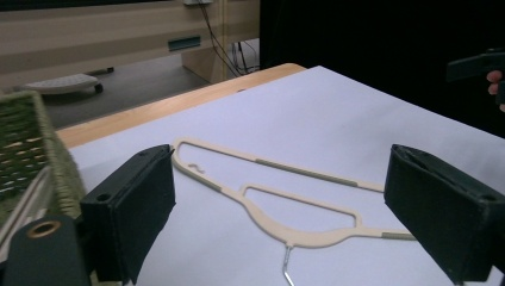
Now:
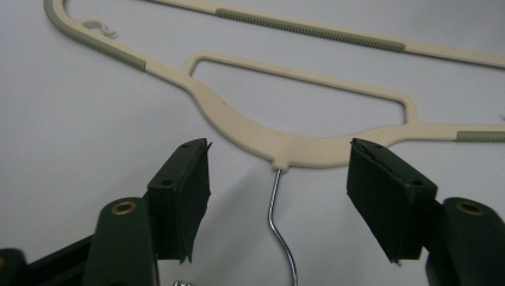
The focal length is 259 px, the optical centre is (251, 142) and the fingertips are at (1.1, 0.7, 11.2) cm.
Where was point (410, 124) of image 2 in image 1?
[357, 227]
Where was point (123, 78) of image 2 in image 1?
[209, 195]
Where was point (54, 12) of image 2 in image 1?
[174, 159]
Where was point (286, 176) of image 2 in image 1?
[292, 251]
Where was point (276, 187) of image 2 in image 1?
[287, 256]
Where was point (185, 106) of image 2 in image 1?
[241, 213]
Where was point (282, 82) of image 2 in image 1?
[291, 202]
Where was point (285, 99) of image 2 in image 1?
[292, 211]
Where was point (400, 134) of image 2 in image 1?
[352, 232]
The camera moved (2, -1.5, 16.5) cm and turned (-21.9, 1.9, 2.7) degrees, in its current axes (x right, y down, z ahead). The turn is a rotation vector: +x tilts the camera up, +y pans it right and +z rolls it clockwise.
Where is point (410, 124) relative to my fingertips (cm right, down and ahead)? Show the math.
Match in image 1: (357, 227)
Lens distortion: small
Corrected for the turn = (357, 227) rotated by (21.9, -1.9, -2.7) degrees = (344, 120)
Disparity in x = 344 − 410 = -66 px
Pixels from centre = 344 − 251 = 93 px
Depth = (focal length × move right − pixels from centre × move ahead) / disparity = (259 × 2 − 93 × 16.5) / (-66) = (518 − 1534.5) / (-66) = -1016.5 / (-66) = 15.4 cm
Right of the camera = (x − centre x) × depth / focal length = (410 − 251) × 15.4 / 259 = 9.5 cm
Down from the camera = (y − centre y) × depth / focal length = (124 − 142) × 15.4 / 259 = -1.1 cm
From the fingertips = (right, down, depth) − fingertips = (9.5, -1.1, 15.4) − (1.1, 0.7, 11.2) = (8.4, -1.8, 4.2) cm
Would closing now pinch that exact spot? no
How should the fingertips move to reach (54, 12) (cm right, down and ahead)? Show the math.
Match in image 1: (174, 159)
Lens distortion: small
Corrected for the turn = (174, 159) rotated by (21.9, -1.9, -2.7) degrees = (159, 61)
Disparity in x = 159 − 54 = 105 px
Pixels from centre = 159 − 251 = -92 px
Depth = (focal length × move right − pixels from centre × move ahead) / disparity = (259 × 2 − (-92) × 16.5) / 105 = (518 − (-1518)) / 105 = 2036 / 105 = 19.4 cm
Right of the camera ≈ -15.0 cm
Down from the camera ≈ -9.8 cm
From the fingertips = (right, down, depth) − fingertips = (-15.0, -9.8, 19.4) − (1.1, 0.7, 11.2) = (-16.1, -10.5, 8.2) cm
Would closing now pinch that exact spot? no
